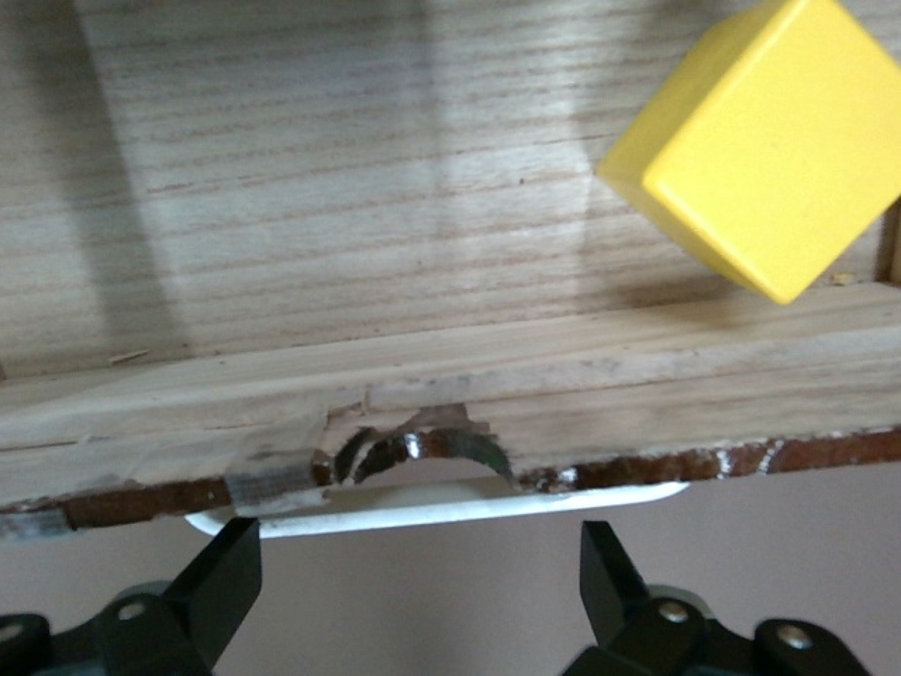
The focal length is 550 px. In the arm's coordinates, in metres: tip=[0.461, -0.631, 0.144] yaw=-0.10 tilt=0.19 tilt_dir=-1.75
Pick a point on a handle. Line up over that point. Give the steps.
Handle: pixel (437, 509)
Where the gripper would land: (422, 531)
Error right in the image: about 0.005 m
Error up in the image: about 0.009 m
Image right, in the arm's axes = (cos(yaw), sin(yaw)) = (cos(-0.10), sin(-0.10)) = (0.995, -0.100)
Image up, in the arm's axes = (-sin(yaw), cos(yaw)) = (0.100, 0.995)
Move = error right * image right + error up * image up = 0.005 * (0.995, -0.100) + 0.009 * (0.100, 0.995) = (0.006, 0.008) m
Target = tip + move = (0.461, -0.631) + (0.006, 0.008) = (0.467, -0.623) m
Length of the move = sqrt(0.006^2 + 0.008^2) = 0.010 m
Lined up to begin with (within 0.02 m)? 0.010 < 0.02, so yes
